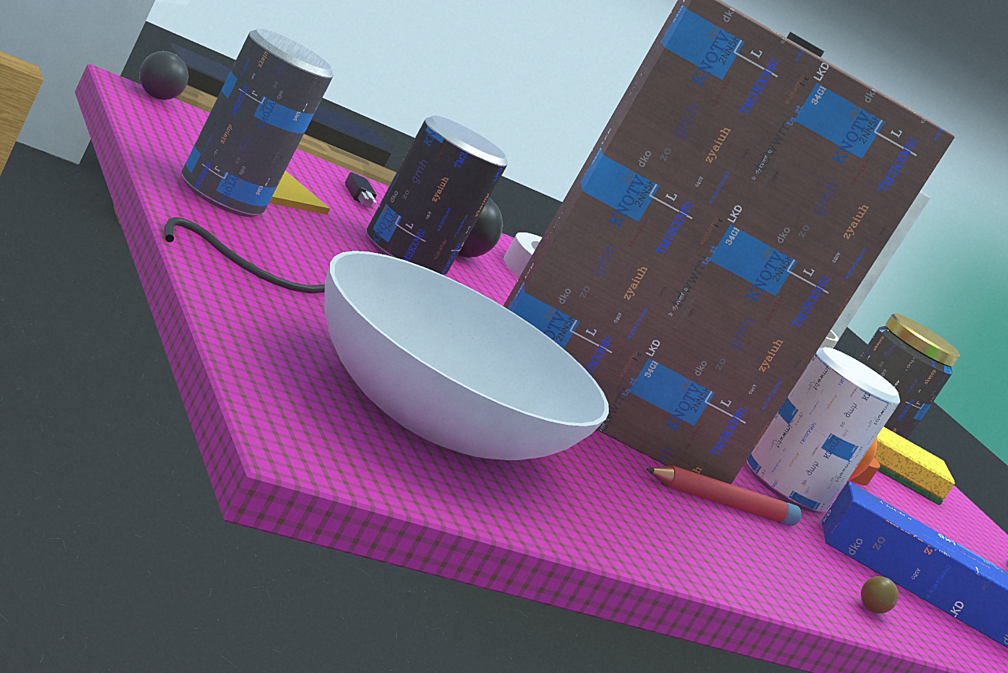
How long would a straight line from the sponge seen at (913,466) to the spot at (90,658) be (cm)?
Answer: approx 117cm
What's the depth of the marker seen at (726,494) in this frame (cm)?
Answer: The marker seen at (726,494) sits about 106cm away.
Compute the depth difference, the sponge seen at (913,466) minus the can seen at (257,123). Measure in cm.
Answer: Roughly 32cm.
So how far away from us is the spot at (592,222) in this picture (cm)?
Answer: The depth is 103cm.
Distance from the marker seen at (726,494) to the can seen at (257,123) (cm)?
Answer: I'd say 42cm.
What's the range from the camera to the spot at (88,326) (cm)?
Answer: Around 295cm.
